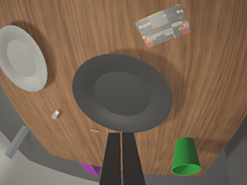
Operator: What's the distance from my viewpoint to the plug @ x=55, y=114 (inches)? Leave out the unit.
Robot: 18
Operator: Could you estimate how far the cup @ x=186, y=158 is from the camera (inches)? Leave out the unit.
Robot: 14
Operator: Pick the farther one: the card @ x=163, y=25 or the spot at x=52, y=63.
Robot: spot at x=52, y=63
